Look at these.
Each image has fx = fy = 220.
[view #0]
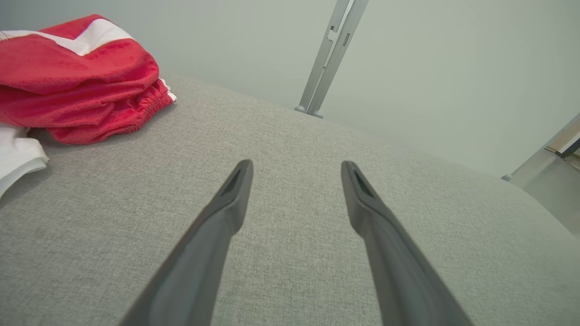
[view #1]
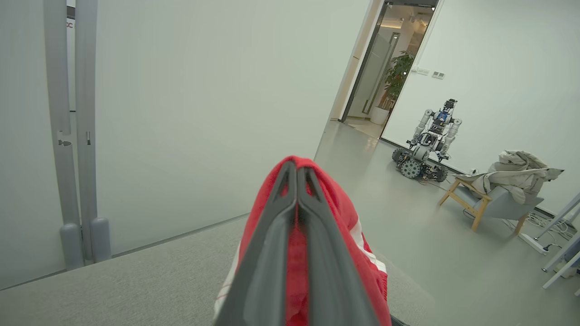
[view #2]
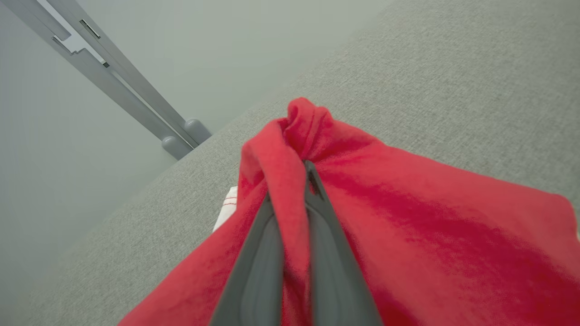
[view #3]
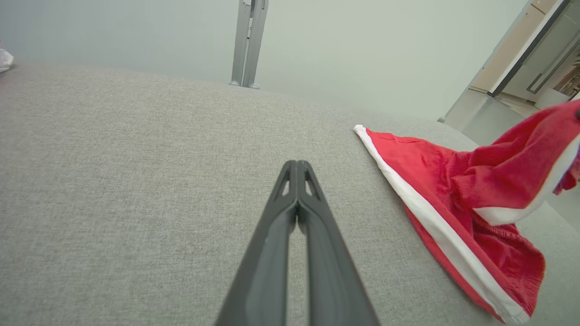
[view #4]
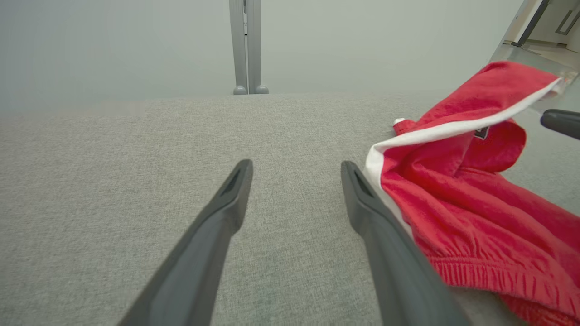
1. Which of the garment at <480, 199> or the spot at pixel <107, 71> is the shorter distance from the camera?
the garment at <480, 199>
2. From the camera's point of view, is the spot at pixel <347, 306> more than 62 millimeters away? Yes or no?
yes
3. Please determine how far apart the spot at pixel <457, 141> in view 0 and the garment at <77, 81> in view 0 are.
1091 millimeters
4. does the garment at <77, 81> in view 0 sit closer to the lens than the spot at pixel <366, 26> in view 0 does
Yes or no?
yes
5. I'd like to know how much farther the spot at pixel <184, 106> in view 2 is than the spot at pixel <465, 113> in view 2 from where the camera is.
361 millimeters
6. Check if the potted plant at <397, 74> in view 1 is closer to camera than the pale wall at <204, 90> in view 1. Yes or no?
no
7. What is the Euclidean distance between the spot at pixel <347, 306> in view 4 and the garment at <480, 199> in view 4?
133 millimeters
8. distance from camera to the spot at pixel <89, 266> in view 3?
148 millimeters
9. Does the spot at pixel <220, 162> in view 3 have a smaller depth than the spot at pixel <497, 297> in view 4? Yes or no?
no
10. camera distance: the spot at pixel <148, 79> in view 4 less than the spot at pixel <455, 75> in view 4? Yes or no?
yes
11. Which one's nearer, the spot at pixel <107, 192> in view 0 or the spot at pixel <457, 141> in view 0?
the spot at pixel <107, 192> in view 0
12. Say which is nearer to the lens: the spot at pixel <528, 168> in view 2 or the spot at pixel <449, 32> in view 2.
the spot at pixel <528, 168> in view 2
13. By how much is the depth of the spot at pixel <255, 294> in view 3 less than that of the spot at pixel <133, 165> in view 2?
471 millimeters
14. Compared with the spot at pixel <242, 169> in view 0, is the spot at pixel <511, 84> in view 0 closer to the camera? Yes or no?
no
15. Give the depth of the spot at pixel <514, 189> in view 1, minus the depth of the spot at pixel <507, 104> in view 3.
-1717 millimeters
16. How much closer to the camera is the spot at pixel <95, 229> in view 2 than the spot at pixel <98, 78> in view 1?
235 millimeters
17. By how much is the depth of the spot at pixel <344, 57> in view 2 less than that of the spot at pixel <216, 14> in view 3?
327 millimeters
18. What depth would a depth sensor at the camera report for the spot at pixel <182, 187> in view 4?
198 millimeters
